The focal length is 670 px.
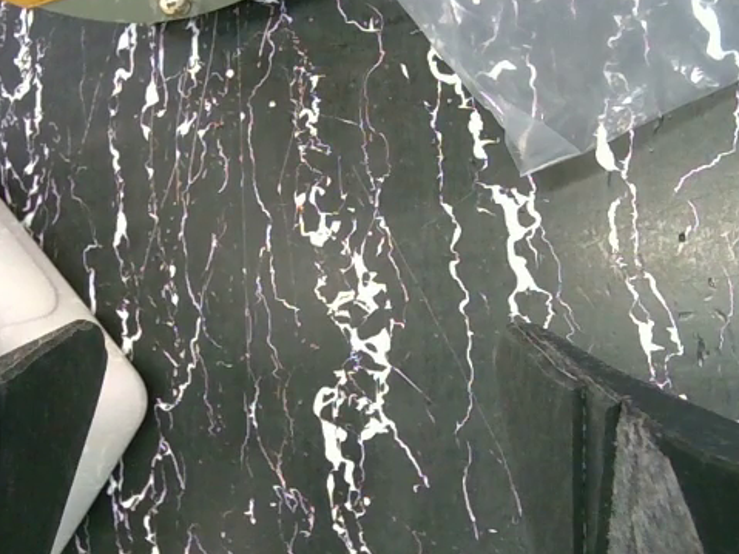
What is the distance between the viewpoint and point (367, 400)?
16.50 inches

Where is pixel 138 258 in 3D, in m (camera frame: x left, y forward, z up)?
(0.183, 0.519, 0.015)

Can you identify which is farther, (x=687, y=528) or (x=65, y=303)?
(x=65, y=303)

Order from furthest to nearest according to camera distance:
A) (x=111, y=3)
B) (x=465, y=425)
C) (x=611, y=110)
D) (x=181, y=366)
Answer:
(x=181, y=366) > (x=111, y=3) > (x=465, y=425) > (x=611, y=110)

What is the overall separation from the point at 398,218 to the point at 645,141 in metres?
0.144

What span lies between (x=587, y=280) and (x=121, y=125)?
0.384 m

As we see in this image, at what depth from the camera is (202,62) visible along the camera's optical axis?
19.54 inches

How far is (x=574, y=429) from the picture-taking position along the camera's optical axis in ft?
0.331

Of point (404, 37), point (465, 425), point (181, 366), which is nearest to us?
point (465, 425)

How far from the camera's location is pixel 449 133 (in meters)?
0.402

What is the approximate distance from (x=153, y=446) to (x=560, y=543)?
445 mm

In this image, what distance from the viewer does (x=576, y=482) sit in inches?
3.97

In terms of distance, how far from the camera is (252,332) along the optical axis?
463mm

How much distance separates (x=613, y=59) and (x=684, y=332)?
0.484 feet

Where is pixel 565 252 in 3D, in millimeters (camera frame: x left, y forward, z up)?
(-105, 368, 14)

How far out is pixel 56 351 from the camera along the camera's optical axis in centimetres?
12.6

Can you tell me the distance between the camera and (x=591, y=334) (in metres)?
0.360

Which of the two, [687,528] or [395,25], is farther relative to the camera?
[395,25]

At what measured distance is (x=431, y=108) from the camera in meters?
0.408

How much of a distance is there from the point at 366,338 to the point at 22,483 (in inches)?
12.82

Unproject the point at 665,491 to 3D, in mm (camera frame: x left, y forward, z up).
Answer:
(-32, 75, -23)

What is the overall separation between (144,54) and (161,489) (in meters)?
0.341

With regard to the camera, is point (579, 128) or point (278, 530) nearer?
point (579, 128)
